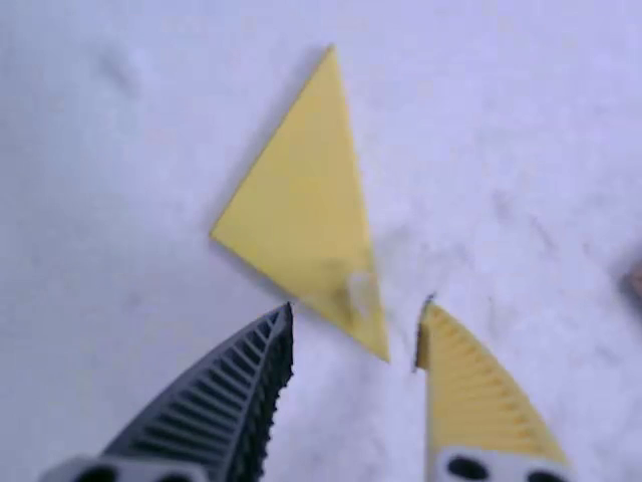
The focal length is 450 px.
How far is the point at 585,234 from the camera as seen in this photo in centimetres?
14.4

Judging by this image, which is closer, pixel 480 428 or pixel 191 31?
pixel 480 428

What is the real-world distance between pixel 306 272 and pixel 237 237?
24mm

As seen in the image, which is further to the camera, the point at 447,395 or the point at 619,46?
the point at 619,46

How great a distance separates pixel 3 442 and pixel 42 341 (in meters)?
0.042

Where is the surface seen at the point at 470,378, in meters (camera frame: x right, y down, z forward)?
(0.033, 0.030, 0.099)

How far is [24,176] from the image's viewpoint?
0.481 feet

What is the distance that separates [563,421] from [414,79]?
12.2 centimetres

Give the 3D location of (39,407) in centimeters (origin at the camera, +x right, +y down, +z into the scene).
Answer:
(-9.7, 5.7, 15.7)

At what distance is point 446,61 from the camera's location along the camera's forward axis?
0.454 feet

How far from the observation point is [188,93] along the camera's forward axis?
14.2 cm

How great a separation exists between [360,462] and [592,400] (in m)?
0.080

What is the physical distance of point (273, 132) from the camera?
142mm

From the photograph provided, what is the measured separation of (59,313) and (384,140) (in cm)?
12.1

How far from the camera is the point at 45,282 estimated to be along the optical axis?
0.496ft

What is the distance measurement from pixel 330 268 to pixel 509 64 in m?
0.082

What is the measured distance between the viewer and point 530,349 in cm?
14.9

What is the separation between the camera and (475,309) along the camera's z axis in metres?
0.148

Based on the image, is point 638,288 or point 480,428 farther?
point 638,288

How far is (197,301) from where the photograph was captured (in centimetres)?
15.0

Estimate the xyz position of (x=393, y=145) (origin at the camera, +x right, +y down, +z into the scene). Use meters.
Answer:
(0.023, -0.030, 0.142)
